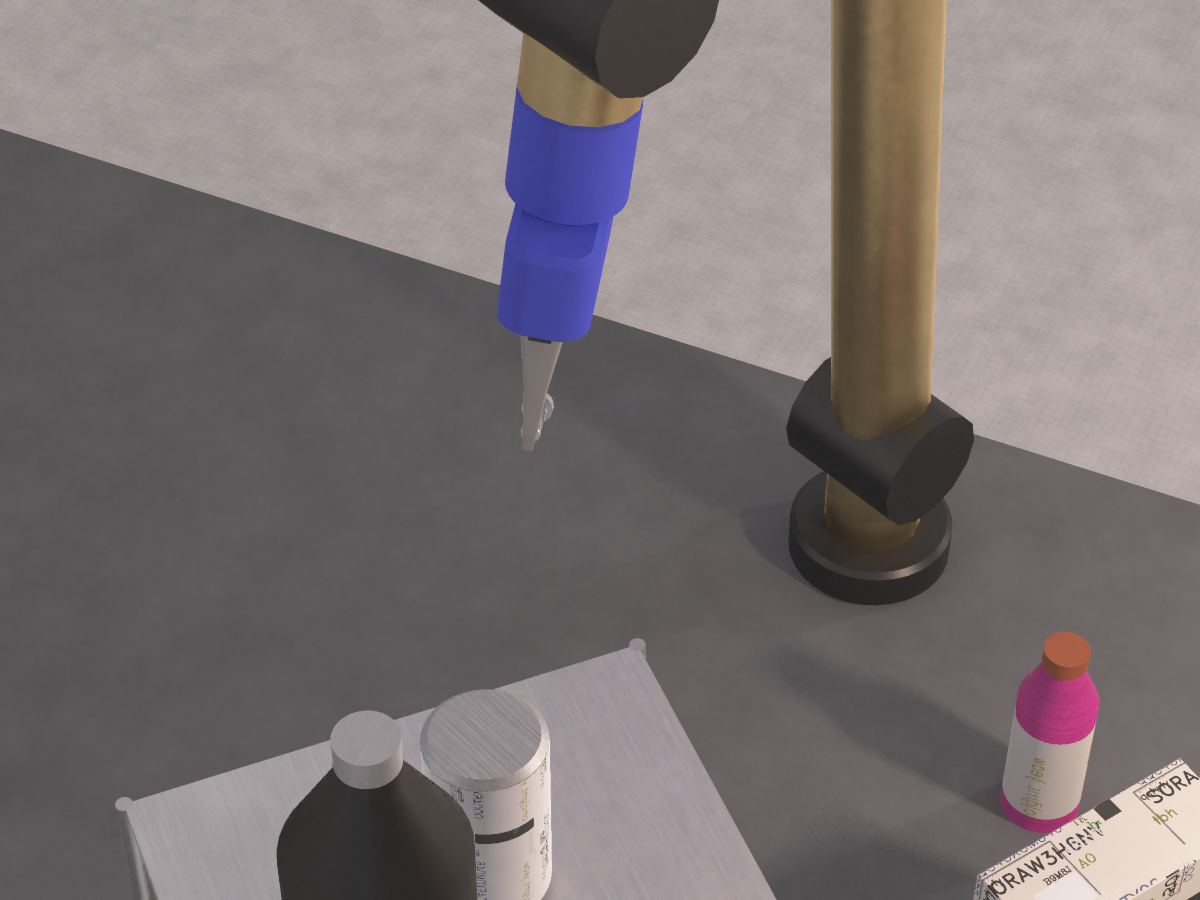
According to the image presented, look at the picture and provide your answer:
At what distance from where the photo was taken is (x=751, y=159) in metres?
3.71

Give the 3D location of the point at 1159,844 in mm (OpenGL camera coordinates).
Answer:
(330, -233, -1692)

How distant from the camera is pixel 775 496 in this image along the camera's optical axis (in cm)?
215.3

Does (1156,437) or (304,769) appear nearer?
(304,769)

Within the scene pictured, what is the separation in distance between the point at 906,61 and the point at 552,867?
1.755 ft

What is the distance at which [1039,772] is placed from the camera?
1.89m

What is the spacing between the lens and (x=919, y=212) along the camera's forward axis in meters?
1.83

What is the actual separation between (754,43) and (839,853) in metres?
2.12

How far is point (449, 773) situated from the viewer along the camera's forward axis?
144.1 cm

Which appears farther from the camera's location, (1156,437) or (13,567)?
(1156,437)

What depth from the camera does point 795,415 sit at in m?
2.02

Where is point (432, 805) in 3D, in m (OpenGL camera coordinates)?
(-0.073, -0.155, -1.248)

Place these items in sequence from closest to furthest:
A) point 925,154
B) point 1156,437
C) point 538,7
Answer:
1. point 538,7
2. point 925,154
3. point 1156,437

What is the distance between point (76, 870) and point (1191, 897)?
730mm

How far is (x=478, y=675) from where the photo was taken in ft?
6.66

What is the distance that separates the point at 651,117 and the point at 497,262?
34.6 cm

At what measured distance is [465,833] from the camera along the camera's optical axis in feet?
4.16
